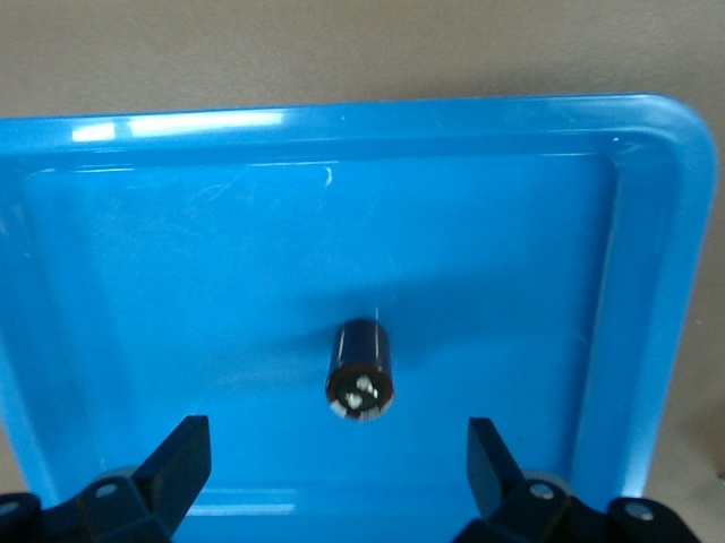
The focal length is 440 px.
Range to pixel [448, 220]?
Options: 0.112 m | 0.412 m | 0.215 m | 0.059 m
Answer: 0.215 m
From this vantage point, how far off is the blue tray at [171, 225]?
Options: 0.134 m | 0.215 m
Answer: 0.215 m
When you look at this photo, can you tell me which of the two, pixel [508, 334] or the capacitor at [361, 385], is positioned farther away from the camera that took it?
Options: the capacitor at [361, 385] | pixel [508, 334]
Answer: pixel [508, 334]
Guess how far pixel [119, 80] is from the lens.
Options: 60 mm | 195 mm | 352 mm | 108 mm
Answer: 195 mm
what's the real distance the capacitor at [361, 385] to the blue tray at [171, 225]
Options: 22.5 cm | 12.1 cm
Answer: 12.1 cm
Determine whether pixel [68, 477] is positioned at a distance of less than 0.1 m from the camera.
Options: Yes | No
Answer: No
